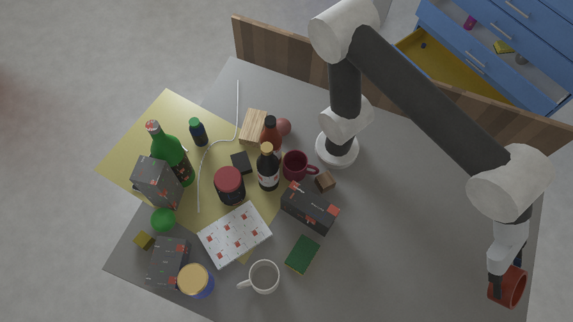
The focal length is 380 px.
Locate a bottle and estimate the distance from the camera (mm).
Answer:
(267, 168), 981 mm

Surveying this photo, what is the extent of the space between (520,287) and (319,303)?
47.3 cm

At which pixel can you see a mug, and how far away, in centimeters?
(297, 164), 115.5 centimeters

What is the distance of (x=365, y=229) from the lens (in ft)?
3.551

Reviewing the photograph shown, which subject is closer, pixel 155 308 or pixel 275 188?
pixel 275 188

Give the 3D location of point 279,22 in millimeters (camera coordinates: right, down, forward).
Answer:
(-41, -848, 2343)

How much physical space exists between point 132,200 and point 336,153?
1.175 meters

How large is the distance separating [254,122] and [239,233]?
0.340 m

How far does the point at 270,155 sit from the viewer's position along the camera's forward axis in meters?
0.938

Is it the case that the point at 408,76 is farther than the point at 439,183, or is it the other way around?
the point at 439,183

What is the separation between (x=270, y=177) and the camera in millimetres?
1021

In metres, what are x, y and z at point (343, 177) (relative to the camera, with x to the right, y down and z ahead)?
(0.171, 0.051, 1.145)

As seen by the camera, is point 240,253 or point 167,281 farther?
point 240,253

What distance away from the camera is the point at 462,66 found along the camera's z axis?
2.194 meters

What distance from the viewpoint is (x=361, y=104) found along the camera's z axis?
970 mm

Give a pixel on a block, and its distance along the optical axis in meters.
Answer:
(252, 128), 1.164 meters

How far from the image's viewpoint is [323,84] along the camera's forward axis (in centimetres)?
135.6

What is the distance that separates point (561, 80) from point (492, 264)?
135.0 centimetres

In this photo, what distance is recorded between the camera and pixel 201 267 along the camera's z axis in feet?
3.027

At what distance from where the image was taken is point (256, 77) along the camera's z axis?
129.0 centimetres
